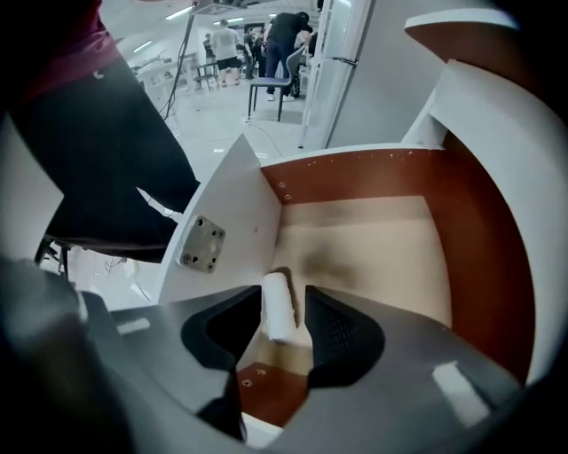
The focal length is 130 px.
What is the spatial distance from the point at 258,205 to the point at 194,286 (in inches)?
5.10

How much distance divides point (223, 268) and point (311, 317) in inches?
3.53

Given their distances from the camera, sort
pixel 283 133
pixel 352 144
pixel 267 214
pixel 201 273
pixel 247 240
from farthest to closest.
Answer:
pixel 283 133 > pixel 352 144 > pixel 267 214 > pixel 247 240 > pixel 201 273

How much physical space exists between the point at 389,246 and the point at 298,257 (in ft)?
0.465

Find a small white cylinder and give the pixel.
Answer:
(278, 305)

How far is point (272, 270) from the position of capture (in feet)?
0.696

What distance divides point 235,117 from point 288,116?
660mm

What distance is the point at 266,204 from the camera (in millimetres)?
210

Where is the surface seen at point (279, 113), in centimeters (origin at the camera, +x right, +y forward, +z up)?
(-5.9, 127.6, 124.0)

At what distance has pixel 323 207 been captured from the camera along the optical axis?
23.9 cm

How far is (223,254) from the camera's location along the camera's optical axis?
12.1cm

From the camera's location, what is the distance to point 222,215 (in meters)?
0.123

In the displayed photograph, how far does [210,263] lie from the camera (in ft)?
0.344

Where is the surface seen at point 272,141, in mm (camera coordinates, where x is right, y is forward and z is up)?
(-108, 1148, 770)

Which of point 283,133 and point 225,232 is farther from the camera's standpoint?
point 283,133

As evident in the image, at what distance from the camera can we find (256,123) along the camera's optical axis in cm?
128.4

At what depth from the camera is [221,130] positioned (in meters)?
1.240

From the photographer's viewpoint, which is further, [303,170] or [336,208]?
[336,208]
